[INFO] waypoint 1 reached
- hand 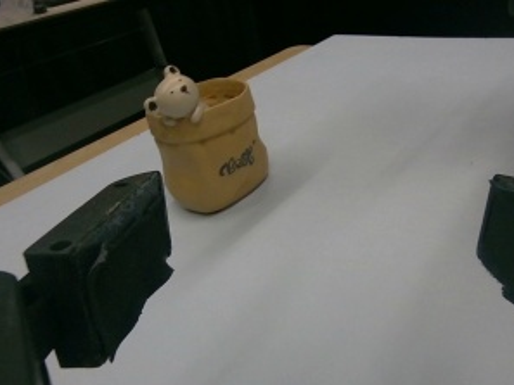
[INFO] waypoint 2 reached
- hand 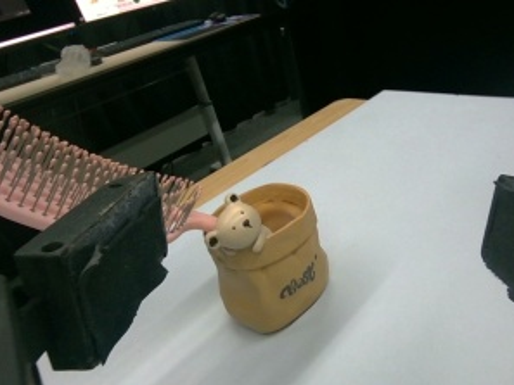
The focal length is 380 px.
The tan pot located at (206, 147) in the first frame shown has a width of seven centimetres.
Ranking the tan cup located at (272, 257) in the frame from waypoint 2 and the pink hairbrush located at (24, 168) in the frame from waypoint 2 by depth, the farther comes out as the tan cup.
